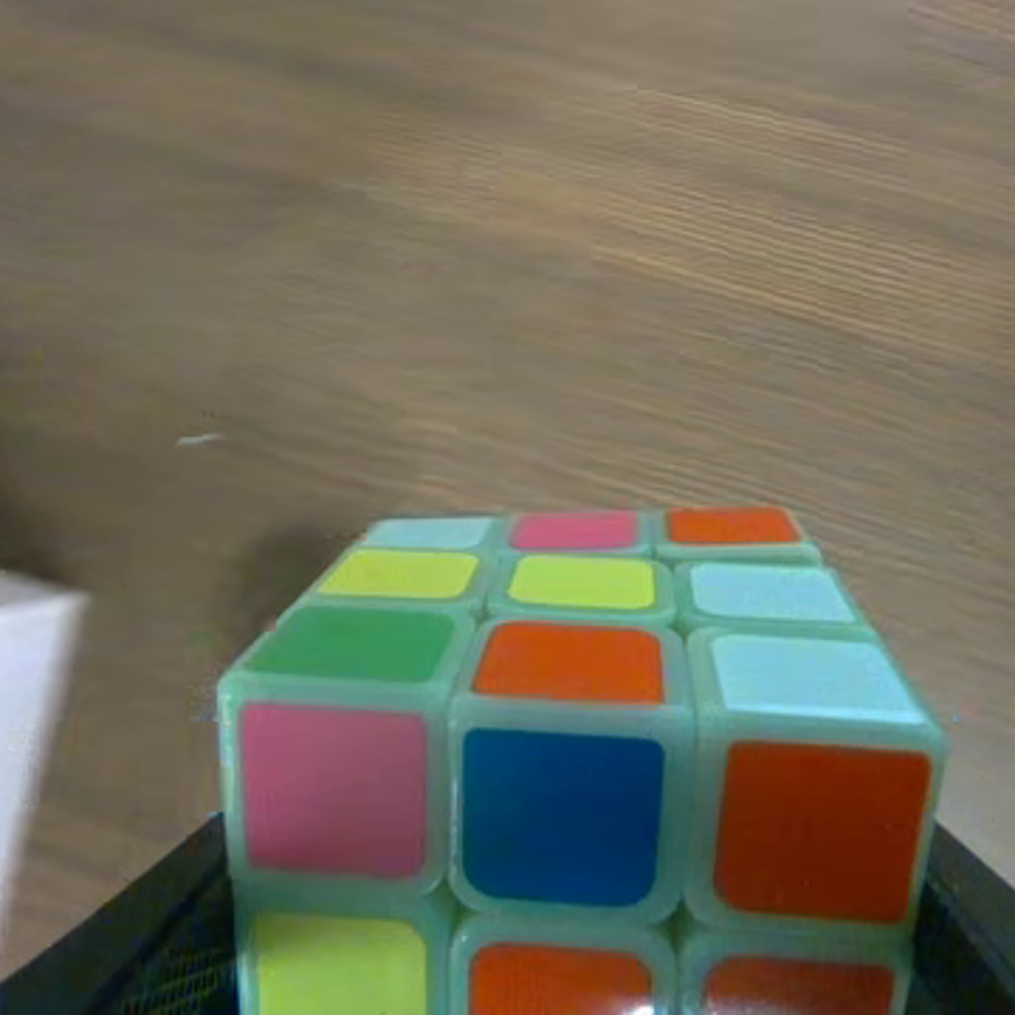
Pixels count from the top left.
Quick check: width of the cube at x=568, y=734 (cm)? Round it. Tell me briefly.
A grasp on the cube at x=568, y=734 requires a jaw opening of about 2 centimetres.
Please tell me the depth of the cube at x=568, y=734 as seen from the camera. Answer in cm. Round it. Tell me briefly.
Looking through the camera, the cube at x=568, y=734 is about 7 centimetres away.
